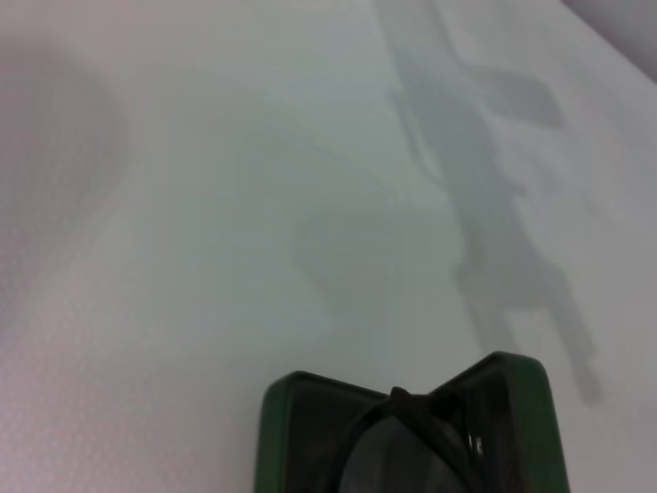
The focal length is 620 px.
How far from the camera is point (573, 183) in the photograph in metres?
0.43

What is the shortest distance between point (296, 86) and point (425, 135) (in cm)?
8.6

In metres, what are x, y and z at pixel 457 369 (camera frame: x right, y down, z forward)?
(0.059, 0.058, 0.301)

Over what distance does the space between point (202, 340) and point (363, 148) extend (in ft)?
0.48

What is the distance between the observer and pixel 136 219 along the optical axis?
0.816ft

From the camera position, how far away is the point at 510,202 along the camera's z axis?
0.38 meters

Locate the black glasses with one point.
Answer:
(402, 423)

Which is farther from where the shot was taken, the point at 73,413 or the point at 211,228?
the point at 211,228

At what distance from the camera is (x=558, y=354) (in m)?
0.34

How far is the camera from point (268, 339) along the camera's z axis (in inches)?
10.05

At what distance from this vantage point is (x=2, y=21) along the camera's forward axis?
258 millimetres

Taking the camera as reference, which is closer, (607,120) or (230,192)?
(230,192)

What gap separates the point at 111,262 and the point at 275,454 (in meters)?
0.09

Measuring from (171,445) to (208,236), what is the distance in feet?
0.28

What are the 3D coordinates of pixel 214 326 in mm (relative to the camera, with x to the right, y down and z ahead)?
(-48, 31, 245)

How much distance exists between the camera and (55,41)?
10.52 inches

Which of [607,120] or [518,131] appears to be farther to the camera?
[607,120]

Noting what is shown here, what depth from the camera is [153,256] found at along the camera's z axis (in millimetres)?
245

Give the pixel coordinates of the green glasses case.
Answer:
(274, 414)
